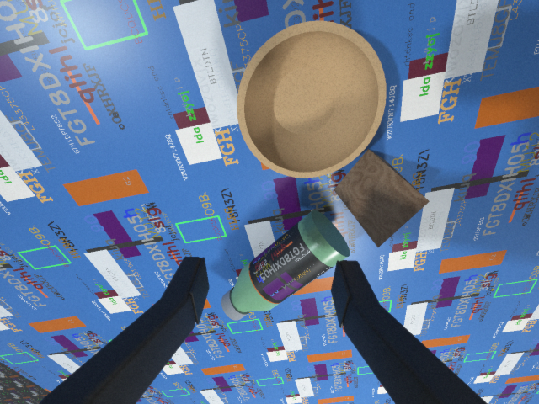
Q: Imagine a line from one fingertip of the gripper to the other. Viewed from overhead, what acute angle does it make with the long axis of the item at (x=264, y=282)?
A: 48°.
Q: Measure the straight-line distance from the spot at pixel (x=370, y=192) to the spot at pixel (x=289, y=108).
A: 3.3 in.
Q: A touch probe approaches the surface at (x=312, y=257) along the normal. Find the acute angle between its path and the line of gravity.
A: 23°.
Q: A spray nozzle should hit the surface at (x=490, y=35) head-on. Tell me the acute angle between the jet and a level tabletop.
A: 90°.
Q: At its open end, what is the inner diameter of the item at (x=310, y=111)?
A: 3.1 in.
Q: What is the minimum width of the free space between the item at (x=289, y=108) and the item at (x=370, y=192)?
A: 1.1 in.
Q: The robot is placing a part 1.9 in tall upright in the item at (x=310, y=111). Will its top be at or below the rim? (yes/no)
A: No.
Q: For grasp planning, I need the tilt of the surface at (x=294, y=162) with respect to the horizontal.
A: 64°.
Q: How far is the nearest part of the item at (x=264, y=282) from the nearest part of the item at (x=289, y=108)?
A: 1.6 in.
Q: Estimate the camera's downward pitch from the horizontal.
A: 57°.
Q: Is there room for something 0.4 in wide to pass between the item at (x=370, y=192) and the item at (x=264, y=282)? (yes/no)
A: Yes.
